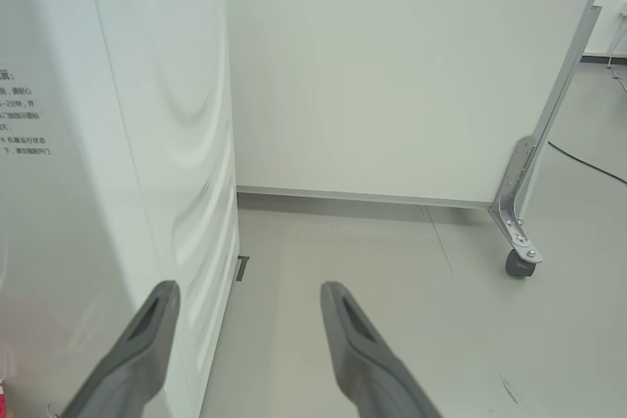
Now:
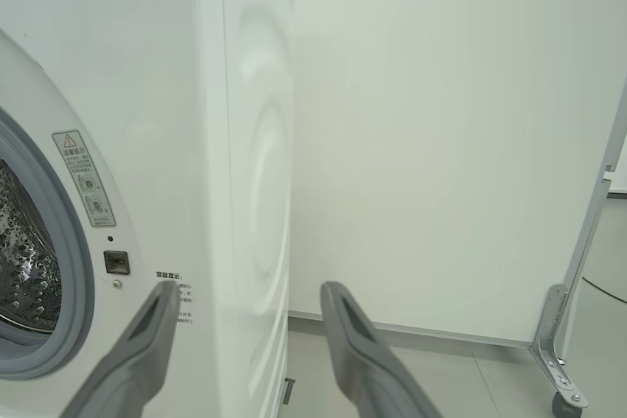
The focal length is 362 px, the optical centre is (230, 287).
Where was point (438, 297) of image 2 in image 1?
[399, 157]
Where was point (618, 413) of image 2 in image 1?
[569, 269]
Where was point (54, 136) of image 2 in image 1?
out of view
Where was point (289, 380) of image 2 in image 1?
[242, 258]
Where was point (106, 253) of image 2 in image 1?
out of view
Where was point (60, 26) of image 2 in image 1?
out of view
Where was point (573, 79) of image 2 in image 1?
out of view
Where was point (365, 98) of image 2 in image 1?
out of view
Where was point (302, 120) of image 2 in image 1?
out of view
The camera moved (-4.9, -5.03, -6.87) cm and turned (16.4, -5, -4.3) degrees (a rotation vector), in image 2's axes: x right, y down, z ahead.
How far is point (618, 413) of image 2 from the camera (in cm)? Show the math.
Match in image 1: (569, 269)
Lens distortion: too large to triangulate
Depth: about 71.3 cm
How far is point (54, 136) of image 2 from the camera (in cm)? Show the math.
Match in image 1: out of view, so can't triangulate
Depth: about 28.6 cm
